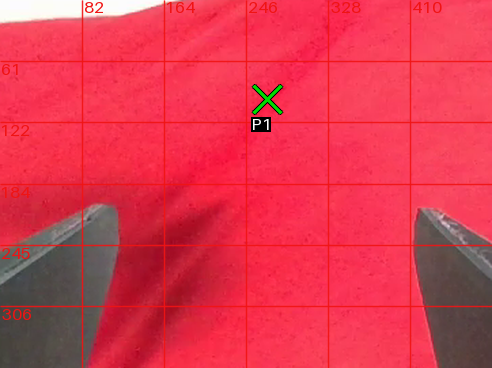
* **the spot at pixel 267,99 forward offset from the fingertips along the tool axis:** 14.7 centimeters
